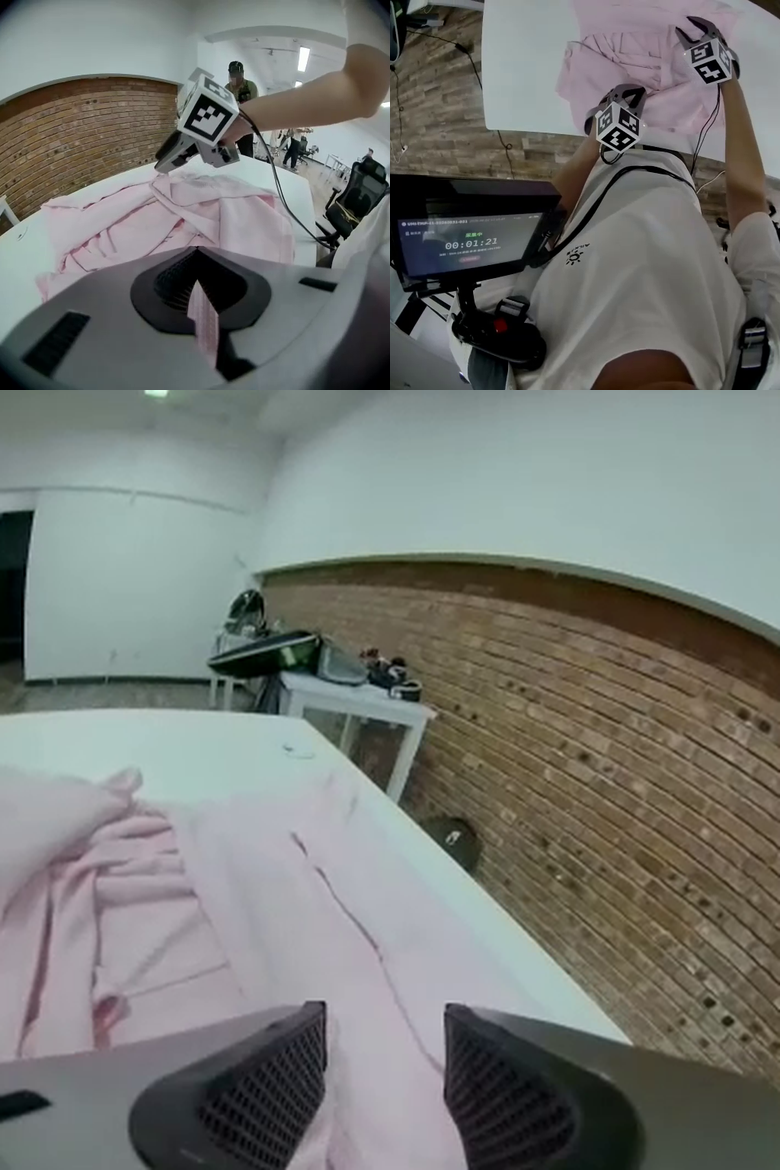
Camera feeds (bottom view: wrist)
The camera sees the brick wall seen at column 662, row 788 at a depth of 34.4 in.
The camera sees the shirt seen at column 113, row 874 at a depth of 7.2 in.
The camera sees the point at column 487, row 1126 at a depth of 2.2 in.
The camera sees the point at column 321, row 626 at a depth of 95.6 in.
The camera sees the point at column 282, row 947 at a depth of 7.0 in.
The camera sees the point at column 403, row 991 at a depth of 6.7 in.
